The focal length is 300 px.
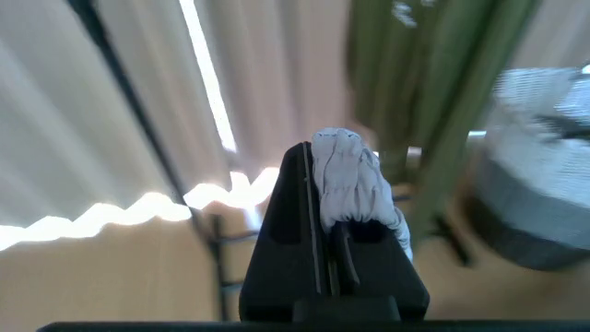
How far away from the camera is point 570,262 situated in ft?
2.555

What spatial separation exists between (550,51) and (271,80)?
0.948 meters

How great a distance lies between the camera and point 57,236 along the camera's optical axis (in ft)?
3.331

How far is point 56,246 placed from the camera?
40.19 inches

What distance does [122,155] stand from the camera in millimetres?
851

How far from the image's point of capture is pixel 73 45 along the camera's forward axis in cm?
61.2

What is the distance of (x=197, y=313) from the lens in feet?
2.806

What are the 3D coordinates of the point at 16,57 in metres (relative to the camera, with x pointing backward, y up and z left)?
(-0.606, 0.218, 0.560)

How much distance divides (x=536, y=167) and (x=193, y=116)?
83.8 centimetres

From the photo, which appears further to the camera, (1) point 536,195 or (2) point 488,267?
(2) point 488,267

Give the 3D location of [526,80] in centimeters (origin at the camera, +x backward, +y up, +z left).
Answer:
(-76.2, 21.7, -60.7)

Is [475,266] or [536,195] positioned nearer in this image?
[536,195]

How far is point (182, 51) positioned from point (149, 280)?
69.4cm

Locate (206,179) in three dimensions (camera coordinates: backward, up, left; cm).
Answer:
(-101.4, -4.9, 29.0)

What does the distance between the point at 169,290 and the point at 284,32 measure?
806 mm

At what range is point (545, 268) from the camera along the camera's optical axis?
2.738ft

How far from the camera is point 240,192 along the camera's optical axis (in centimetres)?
109.5

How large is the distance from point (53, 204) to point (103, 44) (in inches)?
30.87

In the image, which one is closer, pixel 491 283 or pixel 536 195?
pixel 536 195

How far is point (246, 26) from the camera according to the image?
0.693m

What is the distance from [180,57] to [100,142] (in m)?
0.334
